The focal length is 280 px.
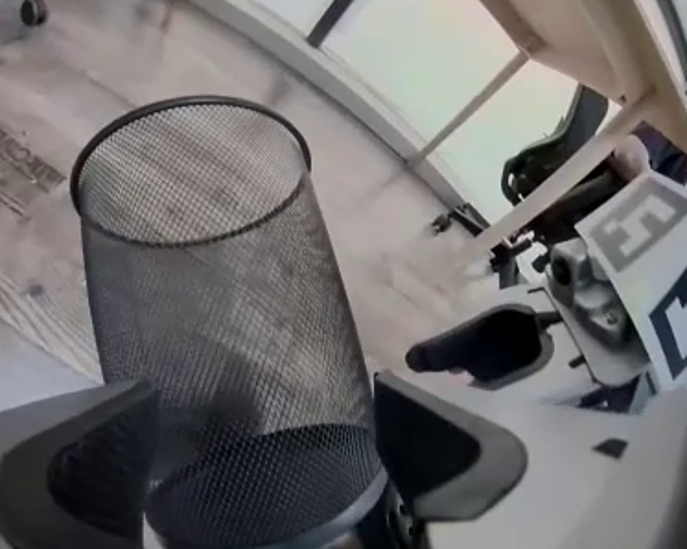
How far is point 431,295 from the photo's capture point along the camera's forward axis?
0.779 meters

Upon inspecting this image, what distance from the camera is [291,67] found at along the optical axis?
936 mm

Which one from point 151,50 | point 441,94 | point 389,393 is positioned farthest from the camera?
point 441,94

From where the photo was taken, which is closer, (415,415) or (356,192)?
(415,415)

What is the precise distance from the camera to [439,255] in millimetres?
956

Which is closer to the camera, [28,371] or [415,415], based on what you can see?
[415,415]

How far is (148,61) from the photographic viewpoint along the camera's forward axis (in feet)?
1.362

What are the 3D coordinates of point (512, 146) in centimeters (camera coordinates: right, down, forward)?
(98.6, -68.3, 142.9)

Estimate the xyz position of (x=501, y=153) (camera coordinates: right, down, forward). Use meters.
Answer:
(0.929, -0.653, 1.468)

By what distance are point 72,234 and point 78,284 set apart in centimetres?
6.5

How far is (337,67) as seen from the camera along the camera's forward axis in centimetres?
109.7

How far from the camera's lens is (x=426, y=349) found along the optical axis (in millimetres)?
214

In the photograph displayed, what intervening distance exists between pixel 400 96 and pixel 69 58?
141.9 cm

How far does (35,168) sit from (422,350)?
48.0 cm

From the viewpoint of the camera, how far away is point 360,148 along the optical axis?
3.104 feet

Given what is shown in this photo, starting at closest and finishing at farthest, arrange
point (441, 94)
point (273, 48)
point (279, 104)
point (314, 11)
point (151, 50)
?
point (151, 50) → point (279, 104) → point (273, 48) → point (314, 11) → point (441, 94)

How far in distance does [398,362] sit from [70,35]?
0.996 m

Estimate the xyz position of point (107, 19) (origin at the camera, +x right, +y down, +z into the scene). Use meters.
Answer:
(-0.571, -0.667, 0.373)

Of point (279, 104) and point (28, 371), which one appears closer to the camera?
point (28, 371)

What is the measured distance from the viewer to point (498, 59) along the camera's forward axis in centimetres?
112.8

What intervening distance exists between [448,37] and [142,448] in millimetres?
1660

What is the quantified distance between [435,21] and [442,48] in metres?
0.137

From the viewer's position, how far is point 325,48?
1.129 metres
